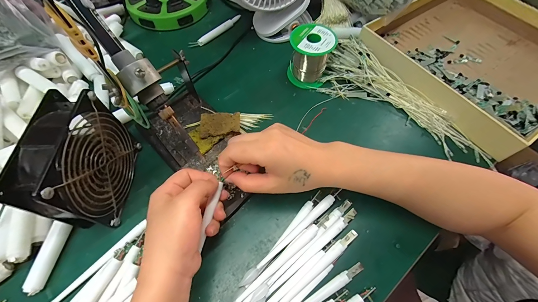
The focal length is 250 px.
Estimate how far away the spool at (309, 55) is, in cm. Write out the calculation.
Edges: (312, 23), (312, 88)
Real span ≈ 10.4 cm
Span in the image = 88 - 23 = 65 px
Distance from the camera = focal length × real span / span in the image = 250 × 10.4 / 65 = 40.0 cm
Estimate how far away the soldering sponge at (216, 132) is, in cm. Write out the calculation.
Edges: (193, 141), (239, 112)
Real span ≈ 7.7 cm
Span in the image = √((239 - 193)² + (141 - 112)²) = 54 px
Distance from the camera = focal length × real span / span in the image = 250 × 7.7 / 54 = 35.6 cm
